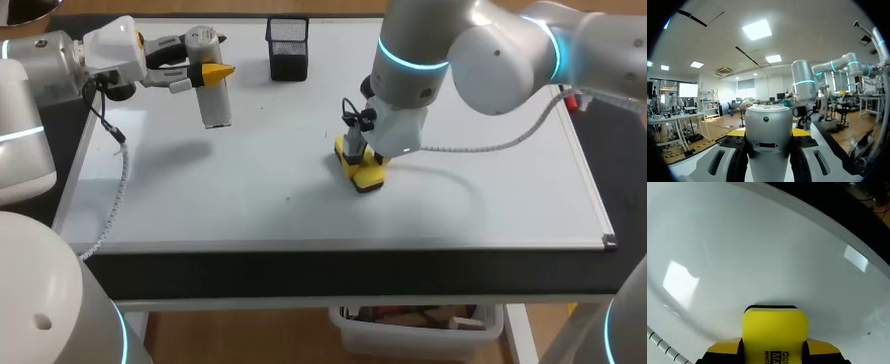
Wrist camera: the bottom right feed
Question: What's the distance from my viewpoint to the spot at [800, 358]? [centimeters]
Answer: 9.1 centimeters.

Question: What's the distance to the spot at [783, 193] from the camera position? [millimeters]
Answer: 134 millimeters.

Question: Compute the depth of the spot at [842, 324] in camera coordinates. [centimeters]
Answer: 13.9 centimeters.

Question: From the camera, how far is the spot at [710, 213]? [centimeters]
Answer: 12.7 centimeters.

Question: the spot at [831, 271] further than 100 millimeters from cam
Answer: Yes.

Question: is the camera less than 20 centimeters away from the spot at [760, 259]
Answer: Yes.

